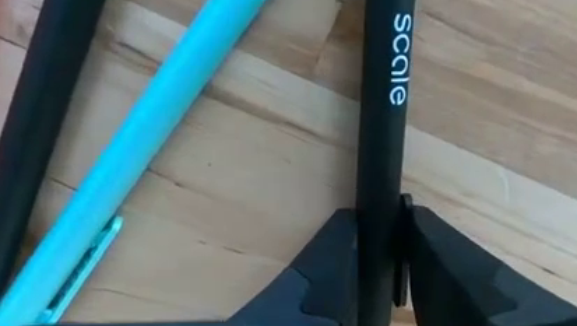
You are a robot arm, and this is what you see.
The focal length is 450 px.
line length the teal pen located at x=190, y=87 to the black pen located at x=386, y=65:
1.5 inches.
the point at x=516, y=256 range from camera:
4.2 inches.
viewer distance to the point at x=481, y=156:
3.9 inches.
